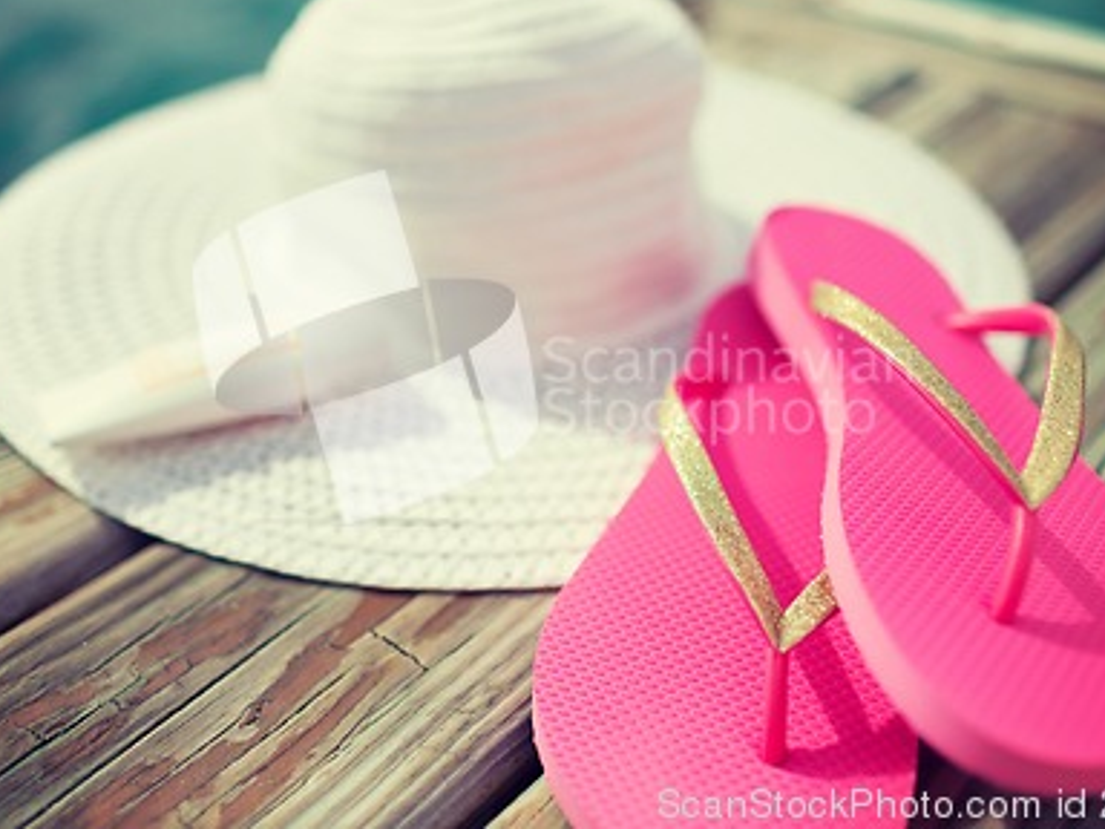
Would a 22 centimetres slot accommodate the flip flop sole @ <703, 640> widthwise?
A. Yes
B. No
A.
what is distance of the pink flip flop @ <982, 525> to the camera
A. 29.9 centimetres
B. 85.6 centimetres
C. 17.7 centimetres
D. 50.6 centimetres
D.
